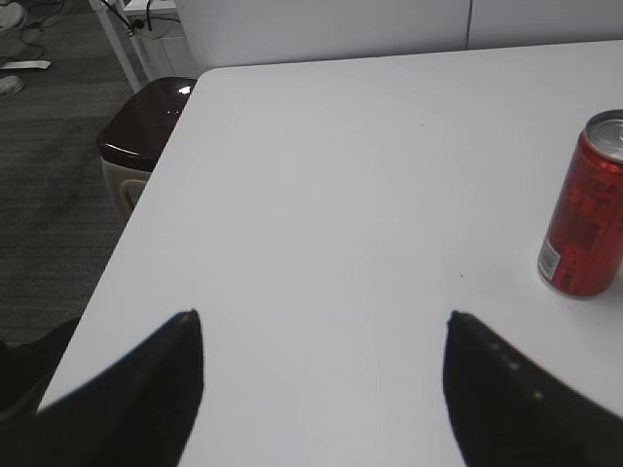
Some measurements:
What lateral correction lines the TCP up with the red can @ 584,219? No need to be exact. Answer: 18 centimeters right.
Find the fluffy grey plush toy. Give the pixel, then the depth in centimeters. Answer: No fluffy grey plush toy in view.
